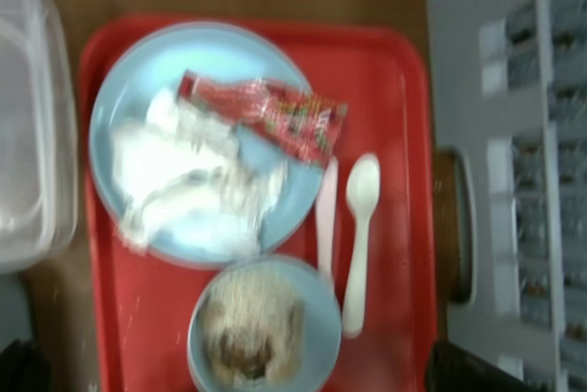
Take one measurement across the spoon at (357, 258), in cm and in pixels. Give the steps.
Actual size: about 16.4 cm
Edge pixels: (352, 338), (365, 154)
Size in pixels = sqrt((365 - 352)^2 + (338 - 154)^2) = 184 px
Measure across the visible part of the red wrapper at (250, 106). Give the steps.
Actual size: about 13.2 cm
Edge pixels: (182, 82), (337, 138)
Size in pixels = sqrt((337 - 182)^2 + (138 - 82)^2) = 165 px
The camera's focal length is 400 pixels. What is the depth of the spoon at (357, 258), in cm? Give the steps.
Distance from the camera = focal length * actual size / size in pixels = 400 * 16.4 / 184 = 35.7 cm
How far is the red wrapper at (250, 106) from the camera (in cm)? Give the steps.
Distance from the camera = focal length * actual size / size in pixels = 400 * 13.2 / 165 = 32.0 cm
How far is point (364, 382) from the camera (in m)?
0.36
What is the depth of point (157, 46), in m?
0.30
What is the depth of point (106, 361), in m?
0.29
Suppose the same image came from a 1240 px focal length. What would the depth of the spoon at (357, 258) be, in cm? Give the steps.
Distance from the camera = focal length * actual size / size in pixels = 1240 * 16.4 / 184 = 110.5 cm
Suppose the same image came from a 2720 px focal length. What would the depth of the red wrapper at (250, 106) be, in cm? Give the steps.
Distance from the camera = focal length * actual size / size in pixels = 2720 * 13.2 / 165 = 217.6 cm
